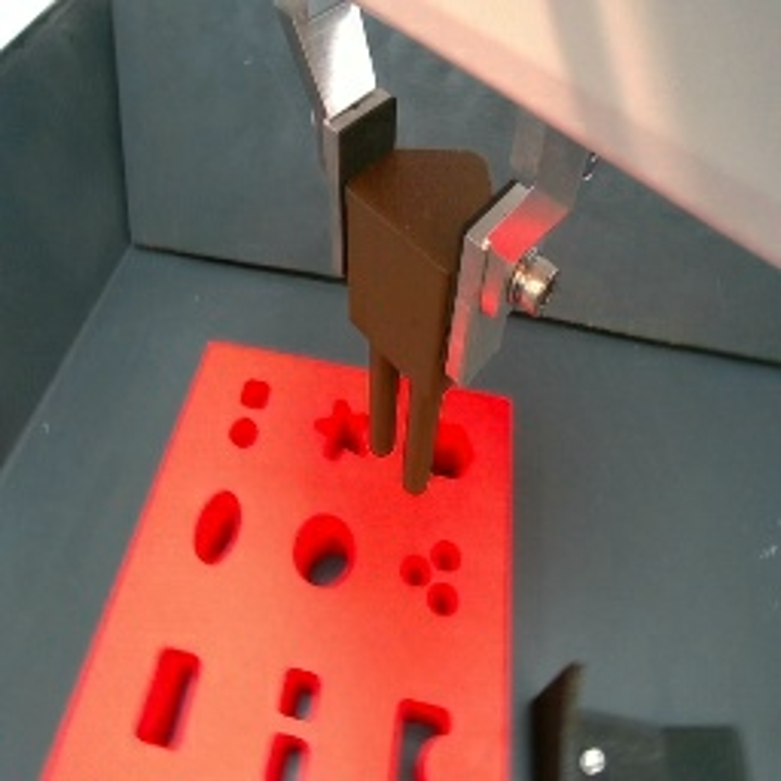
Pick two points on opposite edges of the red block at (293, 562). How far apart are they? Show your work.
Physical size ≈ 23.0 cm
Edges: (126, 562), (507, 562)
Apparent size = 507 - 126 = 381 px
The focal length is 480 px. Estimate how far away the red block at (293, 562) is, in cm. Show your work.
Depth = focal length × physical size / apparent size = 480 × 23.0 / 381 = 29.0 cm
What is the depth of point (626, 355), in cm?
42.4
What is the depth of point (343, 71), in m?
0.12
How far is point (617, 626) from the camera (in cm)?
31.9
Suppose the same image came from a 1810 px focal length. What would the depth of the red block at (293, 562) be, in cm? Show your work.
Depth = focal length × physical size / apparent size = 1810 × 23.0 / 381 = 109.3 cm
